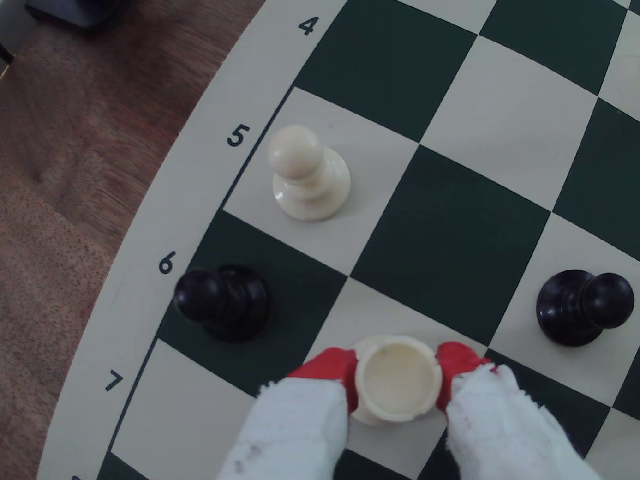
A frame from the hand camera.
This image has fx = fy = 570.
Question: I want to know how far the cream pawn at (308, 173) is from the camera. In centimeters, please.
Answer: About 11.7 centimeters.

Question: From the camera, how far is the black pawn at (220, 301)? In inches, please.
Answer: About 4.5 inches.

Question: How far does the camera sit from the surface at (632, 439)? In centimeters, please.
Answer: About 12.0 centimeters.

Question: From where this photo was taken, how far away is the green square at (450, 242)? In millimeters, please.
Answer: About 135 millimeters.

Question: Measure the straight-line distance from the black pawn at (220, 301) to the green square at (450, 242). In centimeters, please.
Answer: About 5.7 centimeters.

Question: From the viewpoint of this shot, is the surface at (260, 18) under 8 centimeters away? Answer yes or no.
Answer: No.

